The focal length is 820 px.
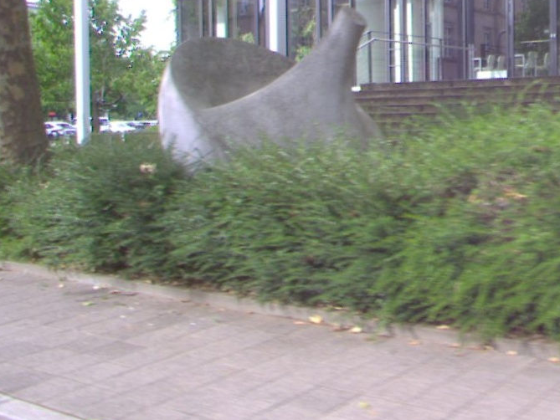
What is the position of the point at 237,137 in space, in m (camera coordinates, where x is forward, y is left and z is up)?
(7.58, 0.36, 0.62)

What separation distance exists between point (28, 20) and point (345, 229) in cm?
574

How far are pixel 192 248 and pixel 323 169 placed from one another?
4.18 ft

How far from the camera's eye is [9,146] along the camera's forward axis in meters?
10.0

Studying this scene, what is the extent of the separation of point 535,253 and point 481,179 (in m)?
0.89

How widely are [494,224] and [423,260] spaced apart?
0.50m

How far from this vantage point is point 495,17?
27.6 metres

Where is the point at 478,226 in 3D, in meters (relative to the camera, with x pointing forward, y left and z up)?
(5.03, -1.22, -0.11)

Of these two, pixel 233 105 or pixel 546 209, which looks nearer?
pixel 546 209

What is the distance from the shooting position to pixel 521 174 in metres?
5.25

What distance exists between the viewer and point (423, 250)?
5253 millimetres

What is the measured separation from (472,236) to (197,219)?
2328 millimetres

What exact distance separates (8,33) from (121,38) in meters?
39.7

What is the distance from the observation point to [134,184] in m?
7.37

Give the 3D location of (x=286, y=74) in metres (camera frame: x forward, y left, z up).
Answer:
(9.42, -0.08, 1.47)

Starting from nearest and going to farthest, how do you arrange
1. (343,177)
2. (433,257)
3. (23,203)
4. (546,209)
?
(546,209), (433,257), (343,177), (23,203)

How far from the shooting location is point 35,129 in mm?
10116

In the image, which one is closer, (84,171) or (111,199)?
(111,199)

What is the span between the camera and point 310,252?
5763mm

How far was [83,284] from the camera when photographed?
7.85 m

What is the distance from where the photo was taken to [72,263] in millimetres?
8262

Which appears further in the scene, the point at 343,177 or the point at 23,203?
the point at 23,203

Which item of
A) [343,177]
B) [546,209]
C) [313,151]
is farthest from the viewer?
[313,151]
